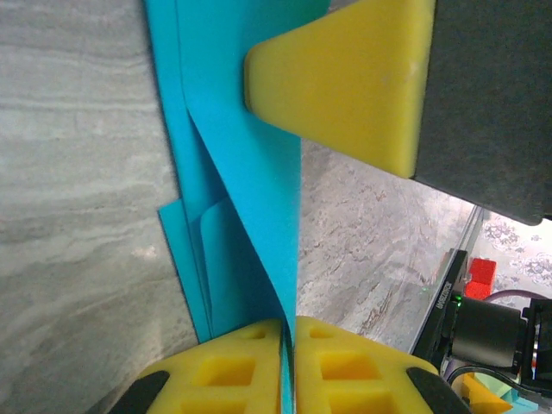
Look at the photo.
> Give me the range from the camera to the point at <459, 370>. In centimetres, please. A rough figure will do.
The range from the camera to the point at <459, 370> is 31 centimetres.
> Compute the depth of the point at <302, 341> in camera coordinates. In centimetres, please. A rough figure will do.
The point at <302, 341> appears at a camera distance of 7 centimetres.
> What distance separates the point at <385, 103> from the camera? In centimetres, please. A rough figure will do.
From the viewpoint of this photo, the point at <385, 103> is 6 centimetres away.
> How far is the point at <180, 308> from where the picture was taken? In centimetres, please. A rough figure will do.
The camera sees the point at <180, 308> at a depth of 7 centimetres.
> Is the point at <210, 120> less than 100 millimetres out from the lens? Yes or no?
Yes.
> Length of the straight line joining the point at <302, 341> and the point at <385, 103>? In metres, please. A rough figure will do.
As the crow flies, the point at <302, 341> to the point at <385, 103> is 0.05 metres.
